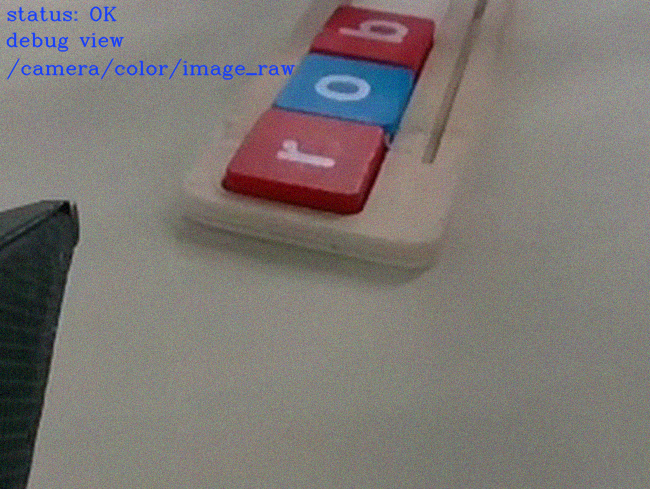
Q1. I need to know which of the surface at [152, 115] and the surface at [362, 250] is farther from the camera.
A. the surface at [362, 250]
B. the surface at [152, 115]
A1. B. the surface at [152, 115]

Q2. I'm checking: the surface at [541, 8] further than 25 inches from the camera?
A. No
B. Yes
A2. A. No

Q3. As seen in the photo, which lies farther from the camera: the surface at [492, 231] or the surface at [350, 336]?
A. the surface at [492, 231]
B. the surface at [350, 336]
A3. A. the surface at [492, 231]

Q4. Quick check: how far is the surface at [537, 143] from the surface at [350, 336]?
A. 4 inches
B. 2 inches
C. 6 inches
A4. A. 4 inches

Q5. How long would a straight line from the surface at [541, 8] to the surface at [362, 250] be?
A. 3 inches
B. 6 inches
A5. B. 6 inches

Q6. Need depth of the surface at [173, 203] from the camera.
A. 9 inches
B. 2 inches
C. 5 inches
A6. A. 9 inches

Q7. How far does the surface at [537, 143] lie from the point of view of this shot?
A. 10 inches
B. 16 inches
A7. A. 10 inches

